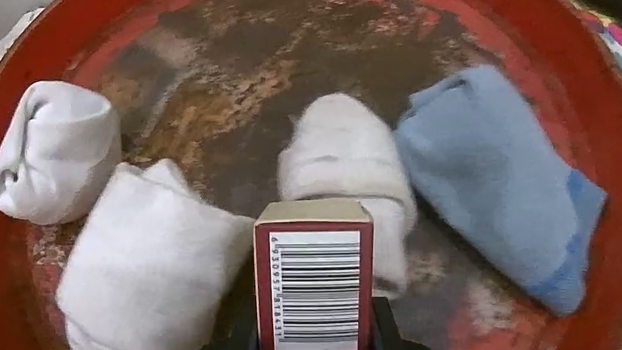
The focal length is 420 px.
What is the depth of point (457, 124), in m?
0.136
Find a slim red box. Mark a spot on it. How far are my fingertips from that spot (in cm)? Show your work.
Where the fingertips would meet: at (315, 312), depth ≈ 13.1 cm
Slim red box: at (312, 246), depth ≈ 9.3 cm
Forward = object depth - fingertip depth = 9.3 - 13.1 = -3.8 cm
Right of the fingertips ≈ -0.1 cm
Down from the fingertips ≈ -2.5 cm
Straight-line distance = sqrt(forward^2 + right^2 + down^2) = sqrt((-3.8)^2 + (-0.1)^2 + (-2.5)^2) = 4.5 cm
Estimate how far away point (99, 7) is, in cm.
21.1
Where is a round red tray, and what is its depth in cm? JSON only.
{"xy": [215, 27], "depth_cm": 21.7}
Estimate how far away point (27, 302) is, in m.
0.146
